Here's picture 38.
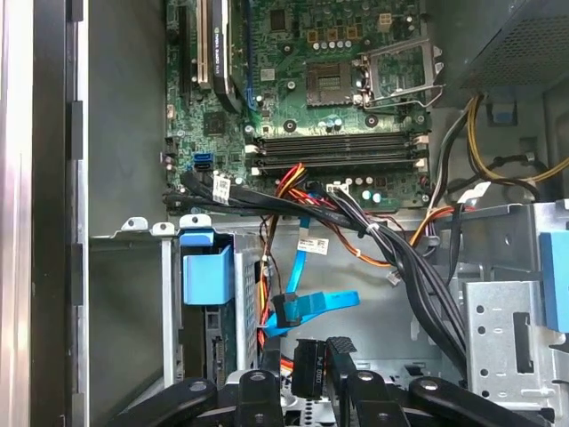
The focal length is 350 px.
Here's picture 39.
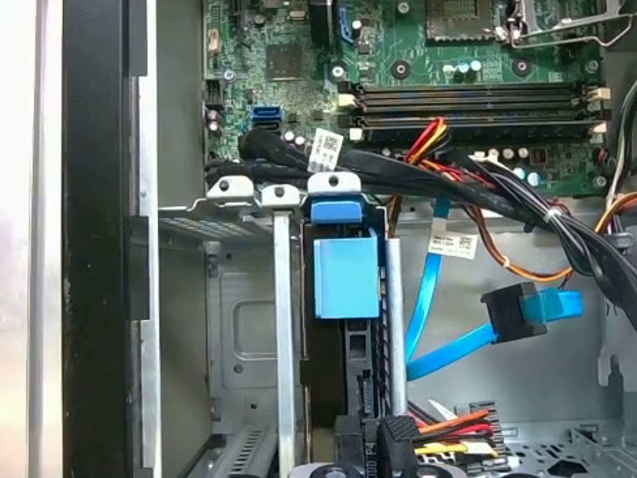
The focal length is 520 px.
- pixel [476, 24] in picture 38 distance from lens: 23.3 centimeters
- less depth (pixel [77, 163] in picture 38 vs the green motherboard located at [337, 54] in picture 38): Pixel [77, 163] in picture 38
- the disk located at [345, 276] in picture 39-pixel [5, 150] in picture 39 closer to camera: The disk located at [345, 276] in picture 39
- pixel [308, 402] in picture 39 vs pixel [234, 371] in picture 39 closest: Pixel [308, 402] in picture 39
